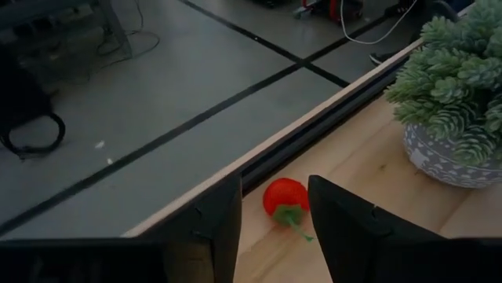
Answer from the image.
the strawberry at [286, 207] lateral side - Right.
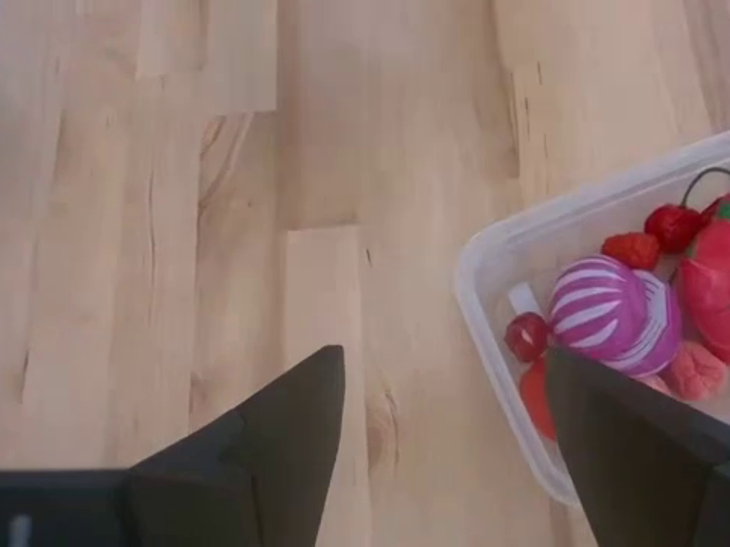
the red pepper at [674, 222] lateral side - Right.
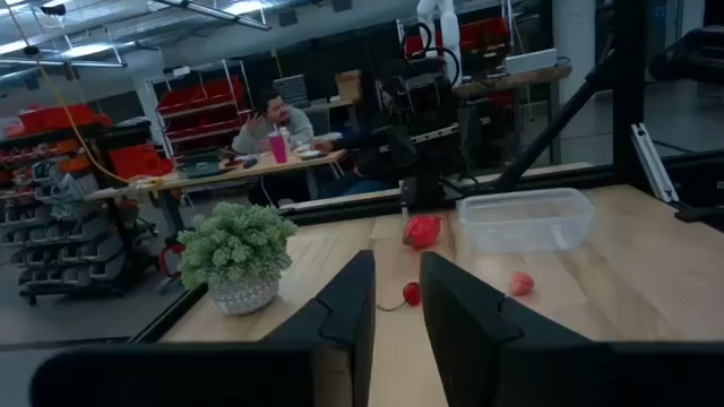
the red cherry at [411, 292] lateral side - Right.
